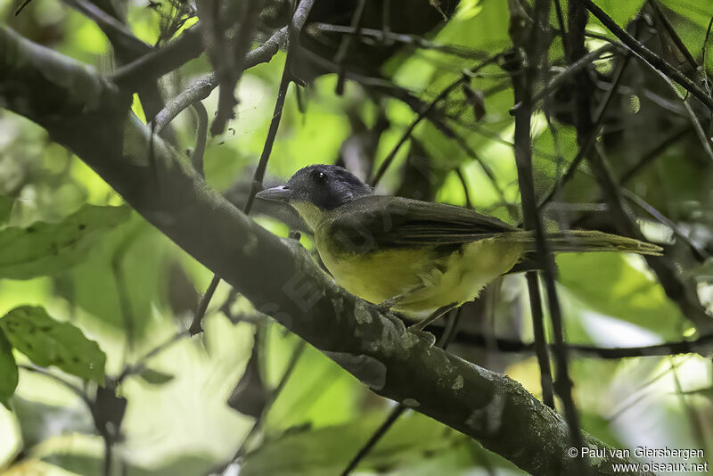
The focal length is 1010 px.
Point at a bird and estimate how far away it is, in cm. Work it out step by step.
Position in the image: (416, 242)
Edge pixels: (259, 196), (659, 253)
Apparent size = √((659 − 259)² + (253 − 196)²) = 404 px
True size ≈ 20.0 cm
Depth = focal length × true size ÷ apparent size = 1010 × 20.0 ÷ 404 = 50.0 cm
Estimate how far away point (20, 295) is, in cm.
47.1
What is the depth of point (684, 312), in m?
0.58
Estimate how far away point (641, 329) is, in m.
0.58
